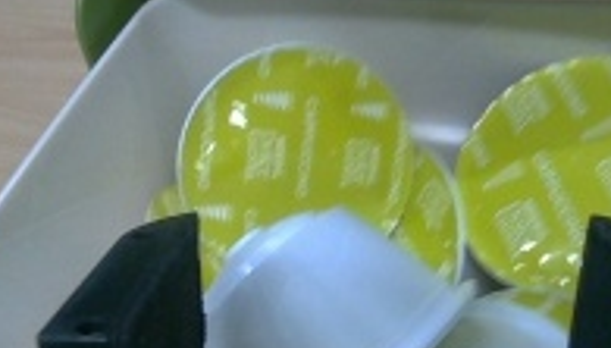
Measure how far the surface at [205, 227] and the white capsule @ [327, 330] are from each other.
1: 2.8 centimetres
2: 5.4 centimetres
3: 1.5 centimetres
2
I want to know how far the surface at [465, 170] is from the surface at [101, 32].
1: 29.6 centimetres
2: 8.7 centimetres
3: 16.1 centimetres
4: 4.8 centimetres
2
I need the depth offset of the surface at [465, 170] relative to the white capsule @ [327, 330], please.
1: 4.3 centimetres
2: 8.8 centimetres
3: 3.0 centimetres
4: 6.2 centimetres
1
Quick one: depth of the surface at [205, 227]?
1: 15.0 centimetres
2: 9.3 centimetres
1
